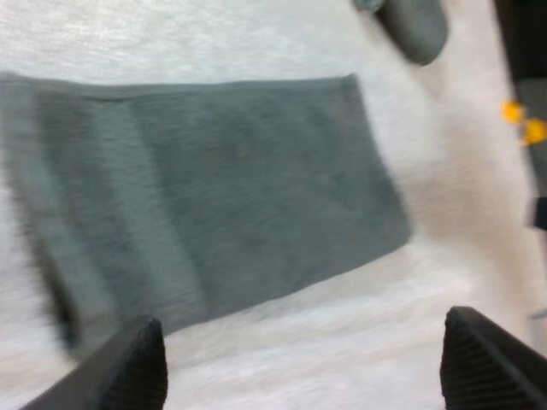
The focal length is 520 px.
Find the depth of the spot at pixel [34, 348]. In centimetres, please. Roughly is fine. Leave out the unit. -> 25
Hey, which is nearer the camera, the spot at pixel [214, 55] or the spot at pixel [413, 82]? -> spot at pixel [214, 55]
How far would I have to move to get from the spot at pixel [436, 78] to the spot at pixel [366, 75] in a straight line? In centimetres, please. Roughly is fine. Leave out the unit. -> 12
